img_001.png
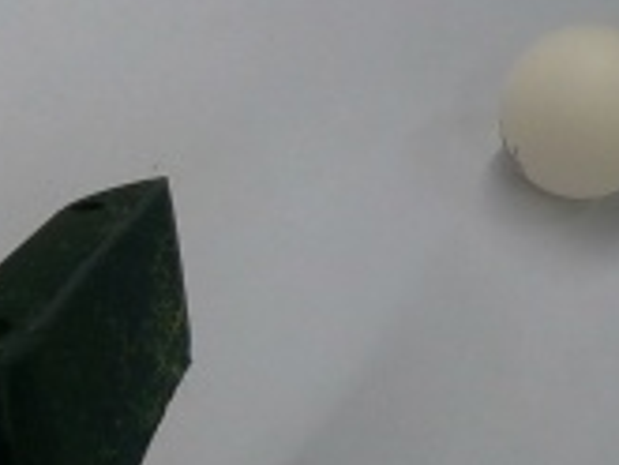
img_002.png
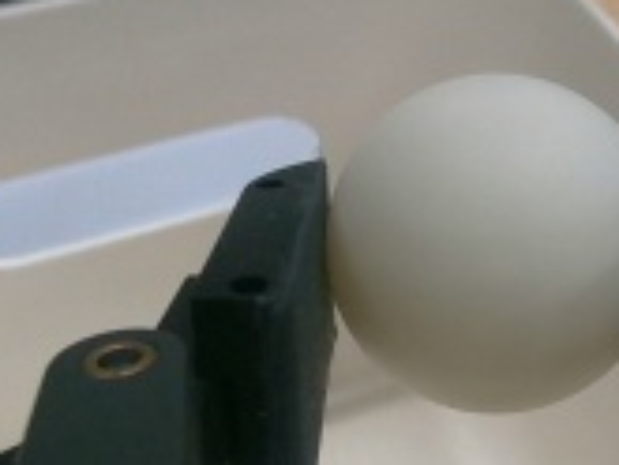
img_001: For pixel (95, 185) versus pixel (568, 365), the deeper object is pixel (95, 185).
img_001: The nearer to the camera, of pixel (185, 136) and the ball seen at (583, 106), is the ball seen at (583, 106).
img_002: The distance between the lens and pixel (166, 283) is 212 millimeters.
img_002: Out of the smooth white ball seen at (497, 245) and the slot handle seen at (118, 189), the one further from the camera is the slot handle.
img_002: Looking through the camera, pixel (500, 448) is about 240 millimeters away.
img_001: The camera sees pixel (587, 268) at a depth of 184 millimeters.
